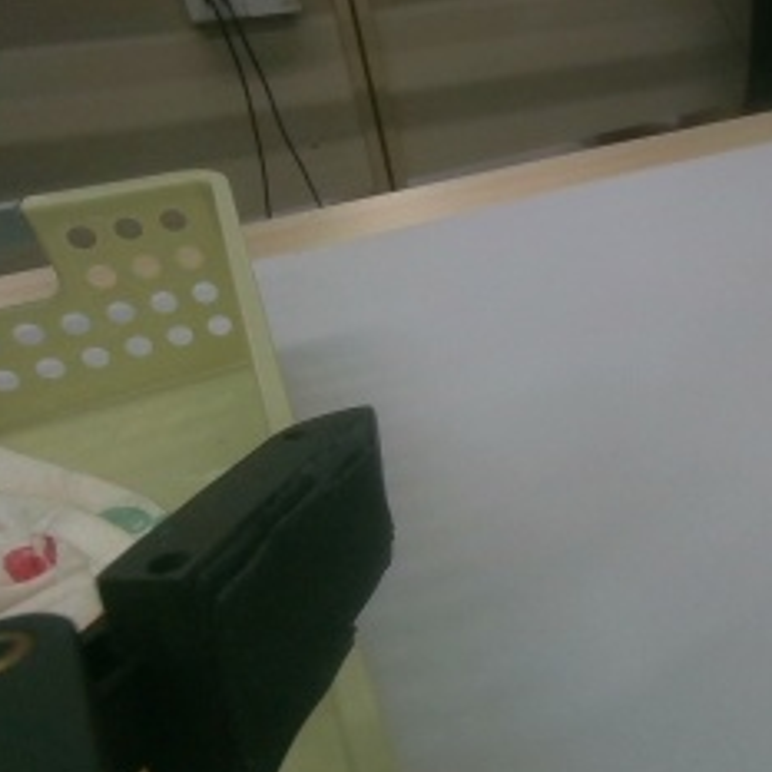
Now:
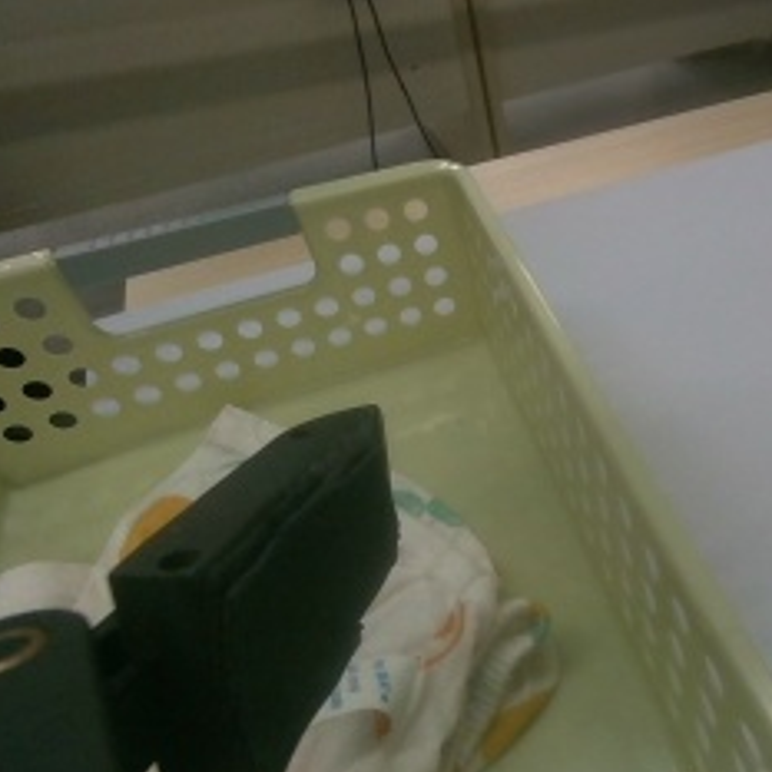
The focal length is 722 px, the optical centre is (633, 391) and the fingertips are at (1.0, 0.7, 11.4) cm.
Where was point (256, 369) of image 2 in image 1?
out of view
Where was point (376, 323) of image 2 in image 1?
[138, 342]
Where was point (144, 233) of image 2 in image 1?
out of view
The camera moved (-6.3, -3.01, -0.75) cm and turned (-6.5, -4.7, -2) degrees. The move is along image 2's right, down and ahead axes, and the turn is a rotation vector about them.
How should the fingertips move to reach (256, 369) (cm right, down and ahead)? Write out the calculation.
Match in image 1: out of view, so can't triangulate
Depth by eye ≈ 29.0 cm
Right of the camera ≈ -15.3 cm
Down from the camera ≈ -0.9 cm
From the fingertips = (right, down, depth) - fingertips = (-15.3, -0.9, 29.0) - (1.0, 0.7, 11.4) = (-16.3, -1.6, 17.6) cm
Between the fingers? no
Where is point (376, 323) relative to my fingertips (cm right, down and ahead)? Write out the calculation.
Match in image 1: (138, 342)
Lens distortion: small
With the camera's turn undone = (138, 342) rotated by (6.5, 4.7, 2) degrees = (217, 248)
Parallax in x = 217 - 376 = -159 px
Pixels from centre = 217 - 633 = -416 px
Depth = (focal length · move right - pixels from centre · move ahead) / parallax = (722 · (-6.3) - (-416) · (-0.75)) / (-159) = (-4548.6 - 312) / (-159) = -4860.6 / (-159) = 30.6 cm
Right of the camera = (x - centre x) · depth / focal length = (376 - 633) · 30.6 / 722 = -10.9 cm
Down from the camera = (y - centre y) · depth / focal length = (323 - 391) · 30.6 / 722 = -2.9 cm
From the fingertips = (right, down, depth) - fingertips = (-10.9, -2.9, 30.6) - (1.0, 0.7, 11.4) = (-11.9, -3.6, 19.2) cm
Between the fingers? no
